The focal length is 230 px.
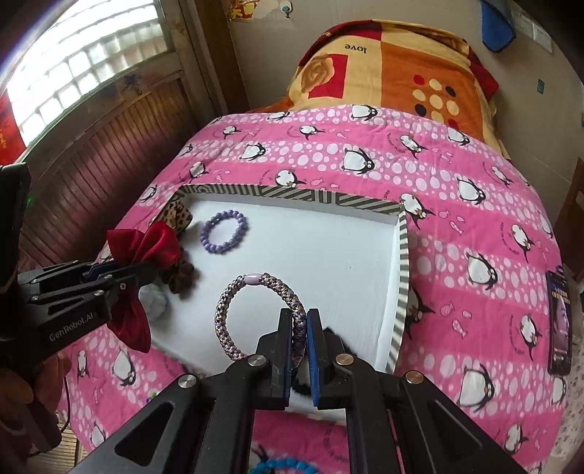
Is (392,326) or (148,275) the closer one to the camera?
(148,275)

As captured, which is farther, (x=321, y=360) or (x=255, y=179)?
(x=255, y=179)

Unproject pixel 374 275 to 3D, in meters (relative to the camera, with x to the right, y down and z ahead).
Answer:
(0.086, 0.018, 0.228)

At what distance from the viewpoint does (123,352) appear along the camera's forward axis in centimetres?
21.2

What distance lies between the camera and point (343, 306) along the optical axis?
0.705ft

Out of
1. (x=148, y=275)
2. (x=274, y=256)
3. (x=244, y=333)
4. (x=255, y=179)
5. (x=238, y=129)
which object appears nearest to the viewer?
(x=148, y=275)

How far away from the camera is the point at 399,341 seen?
0.155m

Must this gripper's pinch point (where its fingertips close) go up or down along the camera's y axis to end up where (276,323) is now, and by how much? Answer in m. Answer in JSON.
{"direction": "down", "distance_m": 0.028}

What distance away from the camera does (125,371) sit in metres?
0.199

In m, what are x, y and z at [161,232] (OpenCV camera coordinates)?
(-0.112, -0.022, 0.166)

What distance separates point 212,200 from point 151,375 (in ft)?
0.866

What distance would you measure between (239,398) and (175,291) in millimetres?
220

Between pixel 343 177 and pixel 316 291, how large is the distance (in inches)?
7.36

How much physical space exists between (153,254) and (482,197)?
0.428 metres

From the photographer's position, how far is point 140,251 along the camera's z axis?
0.157 m

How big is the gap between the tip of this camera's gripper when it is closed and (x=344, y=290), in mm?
107

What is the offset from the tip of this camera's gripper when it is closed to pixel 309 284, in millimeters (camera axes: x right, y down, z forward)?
(15, -10, 105)

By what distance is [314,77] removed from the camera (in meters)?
0.407

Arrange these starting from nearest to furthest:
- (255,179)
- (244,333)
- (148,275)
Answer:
(148,275) → (244,333) → (255,179)

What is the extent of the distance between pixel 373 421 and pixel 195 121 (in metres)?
0.805

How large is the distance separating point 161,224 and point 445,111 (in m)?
0.542

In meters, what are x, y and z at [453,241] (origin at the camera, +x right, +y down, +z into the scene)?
(0.206, -0.022, 0.236)

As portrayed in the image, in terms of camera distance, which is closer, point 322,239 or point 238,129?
point 322,239

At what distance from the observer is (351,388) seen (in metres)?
0.062

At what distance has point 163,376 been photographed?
0.640ft

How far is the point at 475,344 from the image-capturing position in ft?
0.549

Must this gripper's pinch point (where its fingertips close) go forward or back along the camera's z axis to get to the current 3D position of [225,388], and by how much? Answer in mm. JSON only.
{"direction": "back", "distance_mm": 71}
